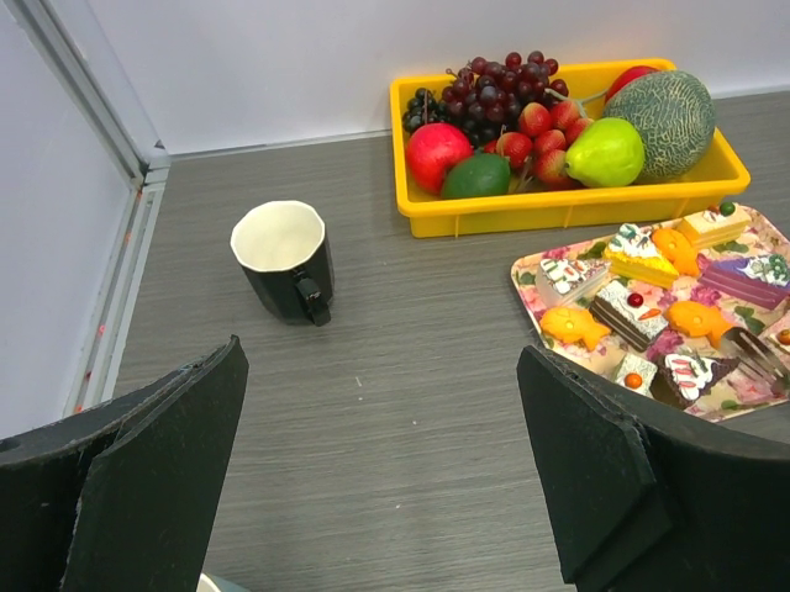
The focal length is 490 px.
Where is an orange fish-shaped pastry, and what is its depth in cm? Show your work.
Position in the image: (572, 326)
Endpoints: (547, 310), (598, 339)
Size in pixels = √((598 - 547)² + (339 - 310)²) = 59 px
Actual size ≈ 5.4 cm
Distance from the camera = focal length × actual size / size in pixels = 490 × 5.4 / 59 = 44.8 cm
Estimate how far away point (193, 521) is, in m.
0.106
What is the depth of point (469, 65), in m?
0.592
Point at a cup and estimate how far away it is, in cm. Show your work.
Position in the image: (278, 241)
Endpoints: (282, 201), (282, 320)
Size in pixels = 320 - 201 = 119 px
Actual size ≈ 11.4 cm
Distance from the camera = focal length × actual size / size in pixels = 490 × 11.4 / 119 = 46.9 cm
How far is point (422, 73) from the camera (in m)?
0.637
